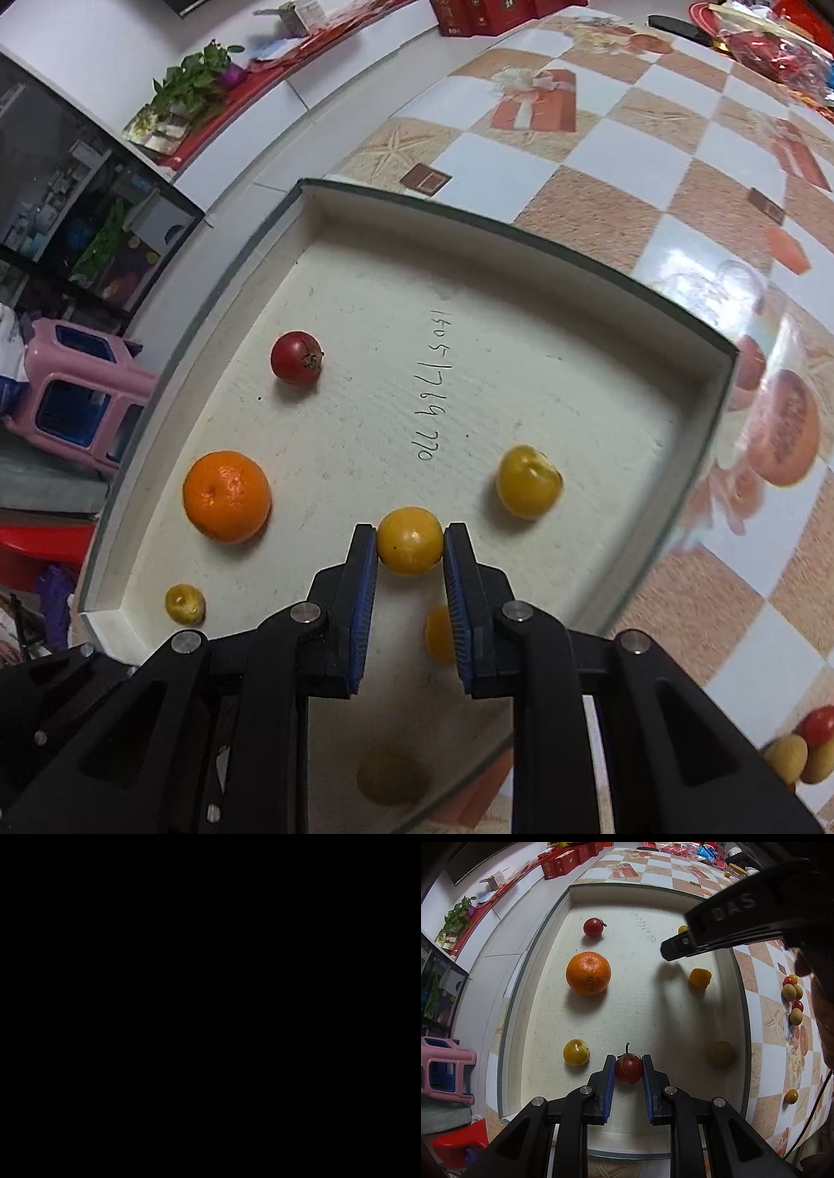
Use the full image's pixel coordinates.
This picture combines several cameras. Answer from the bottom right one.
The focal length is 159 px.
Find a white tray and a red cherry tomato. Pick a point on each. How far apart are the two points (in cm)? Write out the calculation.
White tray: pixel (529, 966), depth ~ 12.7 cm
Red cherry tomato: pixel (629, 1071), depth ~ 10.7 cm
Gap across the image ~ 13.1 cm
Depth gap = 12.7 - 10.7 = 2.0 cm
Straight-line distance = sqrt(gap across the image**2 + depth gap**2) = sqrt(13.1**2 + 2.0**2) = 13.3 cm
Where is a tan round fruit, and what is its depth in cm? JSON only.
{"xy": [721, 1054], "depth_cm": 11.7}
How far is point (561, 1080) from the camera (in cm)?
12.5
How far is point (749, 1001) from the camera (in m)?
0.156
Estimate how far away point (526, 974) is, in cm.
12.4
